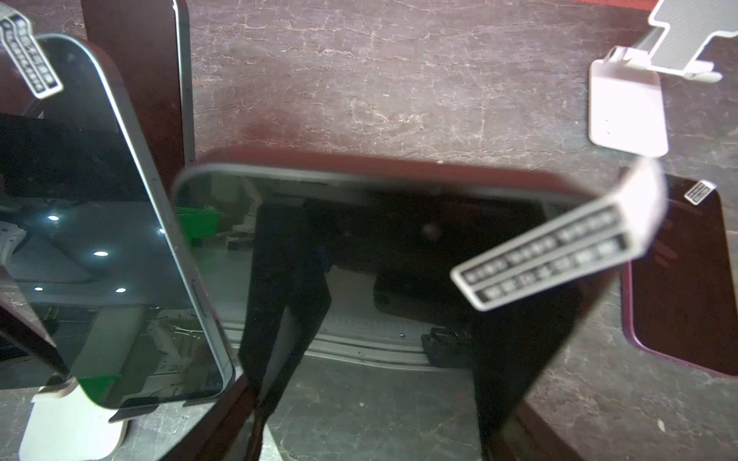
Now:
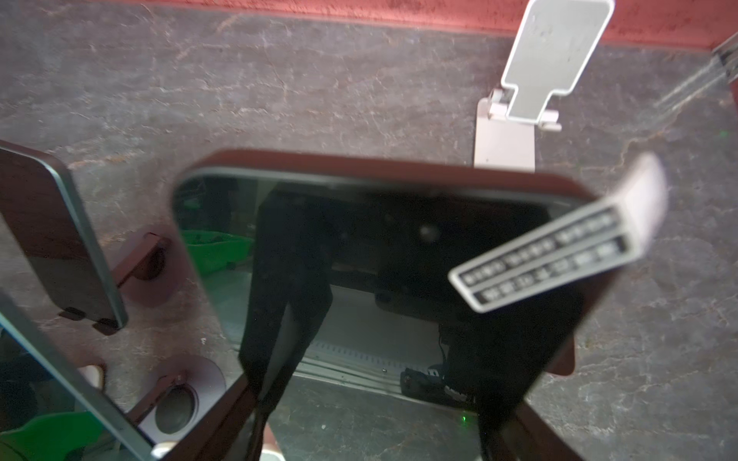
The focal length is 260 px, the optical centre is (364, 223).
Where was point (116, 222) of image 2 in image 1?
hidden
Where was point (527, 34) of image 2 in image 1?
out of view
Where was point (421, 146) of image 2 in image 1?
[524, 102]
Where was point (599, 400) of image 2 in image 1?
out of view
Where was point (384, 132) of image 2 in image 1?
[482, 85]
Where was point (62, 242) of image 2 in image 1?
[155, 108]
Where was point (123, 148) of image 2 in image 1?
[202, 73]
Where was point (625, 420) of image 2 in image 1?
out of view
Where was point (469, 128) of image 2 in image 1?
[579, 90]
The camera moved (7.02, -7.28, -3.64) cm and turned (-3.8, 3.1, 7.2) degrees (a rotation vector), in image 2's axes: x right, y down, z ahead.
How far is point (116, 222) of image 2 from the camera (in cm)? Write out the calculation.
Match in image 1: hidden, so can't triangulate
Depth ≈ 29.4 cm
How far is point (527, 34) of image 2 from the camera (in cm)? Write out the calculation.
Match in image 1: out of view, so can't triangulate
Depth ≈ 22.5 cm
